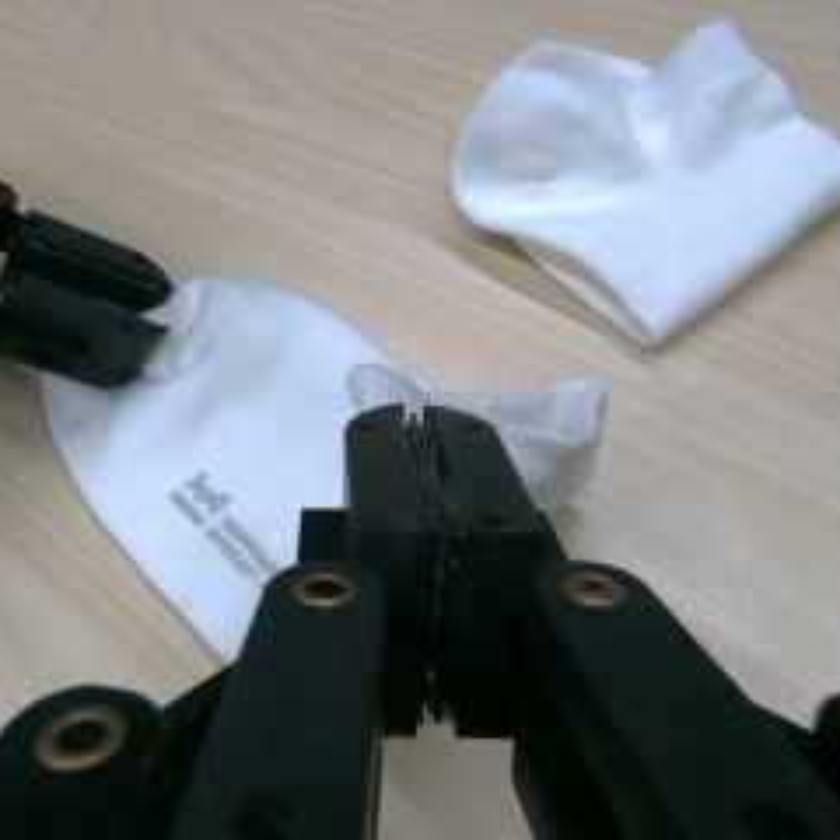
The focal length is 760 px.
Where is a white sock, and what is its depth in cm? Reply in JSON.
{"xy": [652, 176], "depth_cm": 20.5}
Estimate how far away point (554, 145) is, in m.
0.206
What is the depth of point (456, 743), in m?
0.145
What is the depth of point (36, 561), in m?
0.180
